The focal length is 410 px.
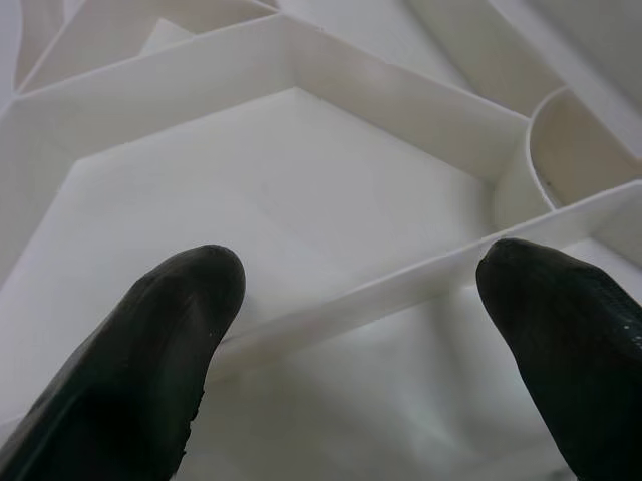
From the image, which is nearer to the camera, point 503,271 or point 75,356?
point 75,356

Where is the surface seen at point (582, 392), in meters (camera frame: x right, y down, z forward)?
(0.042, 0.024, 0.066)

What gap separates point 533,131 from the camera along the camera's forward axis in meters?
0.138

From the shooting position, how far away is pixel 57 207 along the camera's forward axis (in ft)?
0.538

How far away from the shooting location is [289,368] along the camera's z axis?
0.115m

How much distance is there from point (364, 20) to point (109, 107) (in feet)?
0.419

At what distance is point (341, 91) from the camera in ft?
0.558

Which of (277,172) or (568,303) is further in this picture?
(277,172)

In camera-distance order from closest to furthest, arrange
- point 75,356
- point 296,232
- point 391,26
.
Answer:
point 75,356, point 296,232, point 391,26

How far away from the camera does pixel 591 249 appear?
0.130 metres

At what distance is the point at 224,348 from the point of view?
10.5cm

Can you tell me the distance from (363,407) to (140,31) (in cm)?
21.5

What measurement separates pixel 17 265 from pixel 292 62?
0.439 feet

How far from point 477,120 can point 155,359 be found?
4.93 inches

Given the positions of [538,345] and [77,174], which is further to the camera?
[77,174]

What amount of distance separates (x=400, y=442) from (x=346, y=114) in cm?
12.5

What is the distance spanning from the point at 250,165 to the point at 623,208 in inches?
5.08

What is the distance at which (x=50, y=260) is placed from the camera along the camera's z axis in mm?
152

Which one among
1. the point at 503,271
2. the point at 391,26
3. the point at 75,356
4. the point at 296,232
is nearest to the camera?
the point at 75,356

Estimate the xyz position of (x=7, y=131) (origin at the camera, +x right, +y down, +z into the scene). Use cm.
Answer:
(-11.5, -4.0, 14.6)

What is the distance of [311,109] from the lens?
17.4 centimetres

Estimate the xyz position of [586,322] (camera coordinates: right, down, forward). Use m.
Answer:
(0.042, 0.013, 0.065)

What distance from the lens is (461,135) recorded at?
5.80 inches
